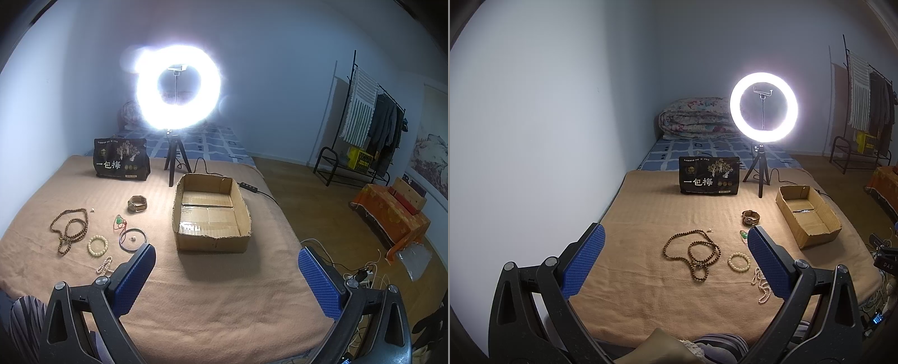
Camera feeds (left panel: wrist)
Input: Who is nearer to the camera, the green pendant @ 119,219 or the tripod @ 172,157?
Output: The green pendant
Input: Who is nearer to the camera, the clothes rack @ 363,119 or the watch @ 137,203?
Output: The watch
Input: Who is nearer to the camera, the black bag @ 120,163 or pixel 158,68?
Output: Pixel 158,68
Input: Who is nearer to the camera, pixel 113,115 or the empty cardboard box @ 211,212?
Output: The empty cardboard box @ 211,212
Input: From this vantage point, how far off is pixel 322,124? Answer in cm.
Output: 184.8 cm
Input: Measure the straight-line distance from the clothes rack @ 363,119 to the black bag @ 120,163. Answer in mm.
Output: 2330 mm
